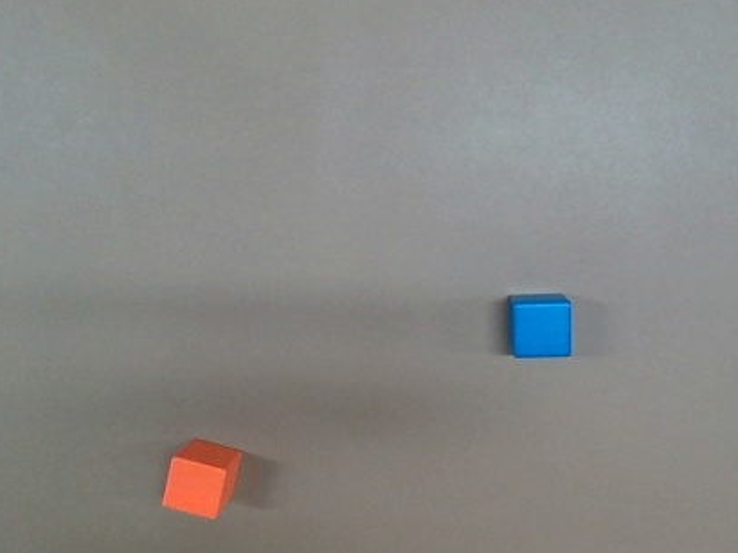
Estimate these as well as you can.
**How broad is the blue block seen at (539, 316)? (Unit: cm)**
5.2 centimetres.

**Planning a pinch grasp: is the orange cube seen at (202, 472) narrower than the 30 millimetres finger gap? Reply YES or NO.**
NO.

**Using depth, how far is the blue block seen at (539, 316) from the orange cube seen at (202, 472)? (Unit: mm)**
329 millimetres.

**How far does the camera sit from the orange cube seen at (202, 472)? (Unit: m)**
0.620 metres.

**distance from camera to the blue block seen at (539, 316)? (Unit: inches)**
23.4 inches.

